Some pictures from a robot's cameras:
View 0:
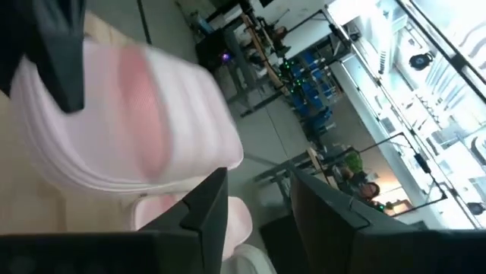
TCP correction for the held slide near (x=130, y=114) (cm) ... left: 7.1, up: 1.9
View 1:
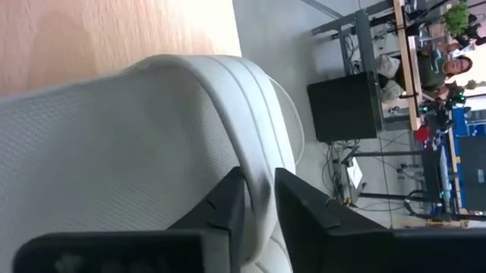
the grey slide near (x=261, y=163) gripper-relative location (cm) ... left: 0.2, up: 0.8, back: 0.3
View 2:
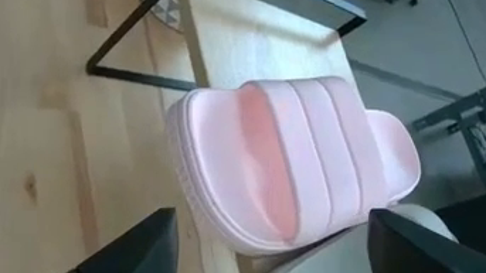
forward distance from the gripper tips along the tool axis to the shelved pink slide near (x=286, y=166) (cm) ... 13.6
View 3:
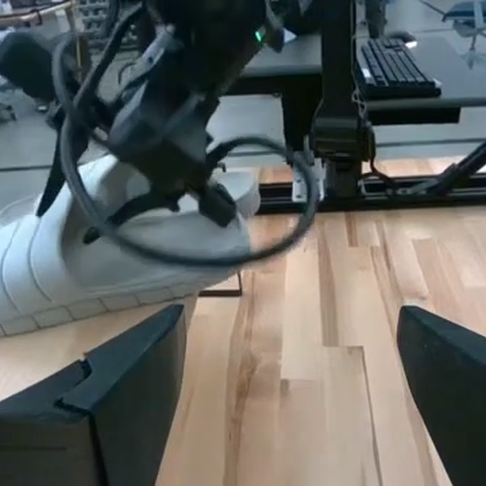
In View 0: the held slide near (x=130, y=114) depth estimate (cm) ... 13.5
